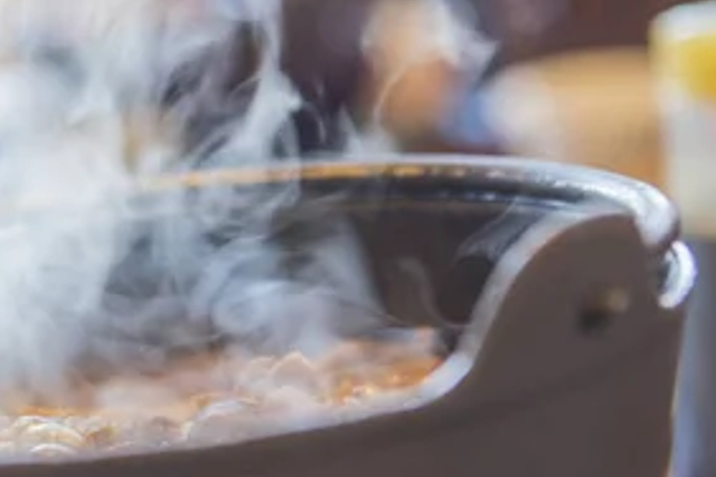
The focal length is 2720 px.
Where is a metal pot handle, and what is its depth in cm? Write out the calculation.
Location: (564, 305)
Edges: (448, 397), (679, 247)
Span in the image = sqrt((679 - 448)^2 + (397 - 247)^2) = 275 px
Real span ≈ 5.8 cm
Depth = focal length * real span / span in the image = 2720 * 5.8 / 275 = 57.4 cm
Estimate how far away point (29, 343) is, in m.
0.776
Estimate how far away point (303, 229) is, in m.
0.759
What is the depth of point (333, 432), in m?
0.567
